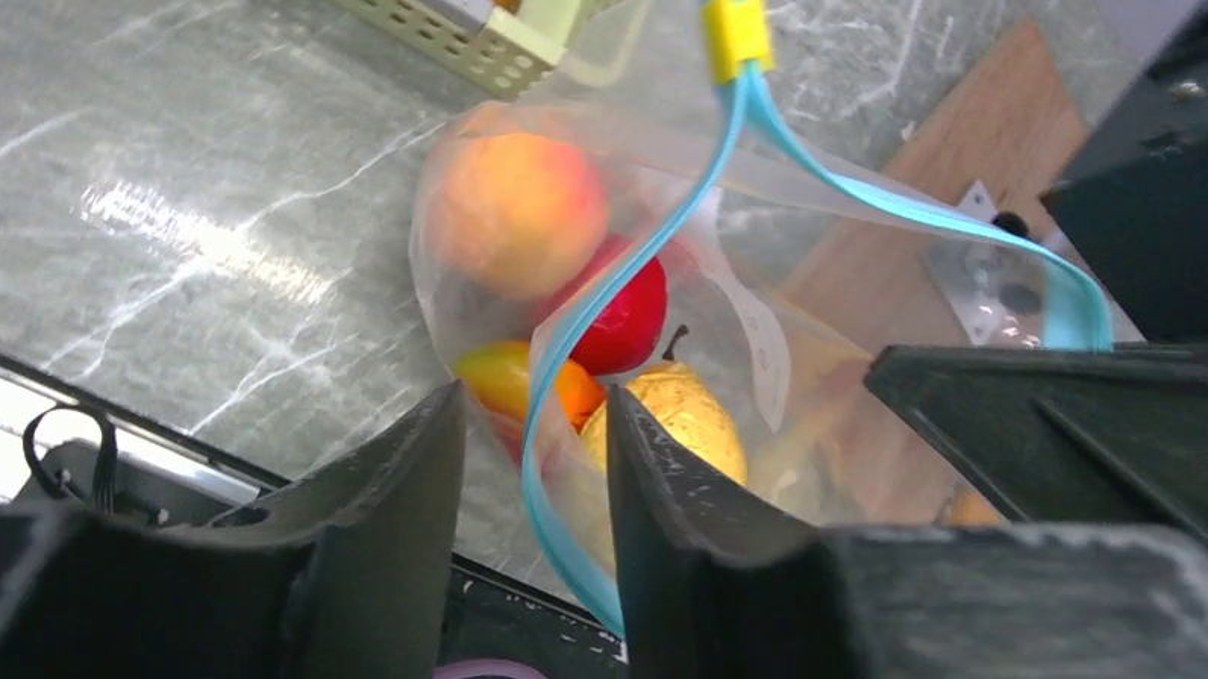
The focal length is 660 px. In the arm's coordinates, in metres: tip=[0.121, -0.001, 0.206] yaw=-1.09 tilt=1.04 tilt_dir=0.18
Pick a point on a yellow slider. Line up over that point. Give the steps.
Yellow slider: pixel (735, 31)
Going straight down, the gripper lands at: (370, 381)
Error right in the picture ≈ 0.024 m
Error up in the picture ≈ 0.074 m
Picture right, in the arm's axes = (cos(yaw), sin(yaw)) = (cos(-1.09), sin(-1.09)) = (0.462, -0.887)
Picture up, in the arm's axes = (-sin(yaw), cos(yaw)) = (0.887, 0.462)
Move = error right × picture right + error up × picture up = 0.024 × (0.462, -0.887) + 0.074 × (0.887, 0.462) = (0.077, 0.013) m
New position = tip + move = (0.121, -0.001) + (0.077, 0.013) = (0.198, 0.012) m
Distance to move = √(0.077² + 0.013²) = 0.078 m
Already lined up (within 0.02 m)? 0.078 ≥ 0.02, so no
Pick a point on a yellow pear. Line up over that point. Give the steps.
Yellow pear: pixel (682, 414)
Going straight down, the gripper lands at: (370, 381)
Error right in the picture ≈ 0.094 m
Error up in the picture ≈ -0.010 m
Picture right, in the arm's axes = (cos(yaw), sin(yaw)) = (cos(-1.09), sin(-1.09)) = (0.462, -0.887)
Picture up, in the arm's axes = (-sin(yaw), cos(yaw)) = (0.887, 0.462)
Move = error right × picture right + error up × picture up = 0.094 × (0.462, -0.887) + (-0.010) × (0.887, 0.462) = (0.035, -0.088) m
New position = tip + move = (0.121, -0.001) + (0.035, -0.088) = (0.156, -0.089) m
Distance to move = √(0.035² + (-0.088)²) = 0.095 m
Already lined up (within 0.02 m)? 0.095 ≥ 0.02, so no
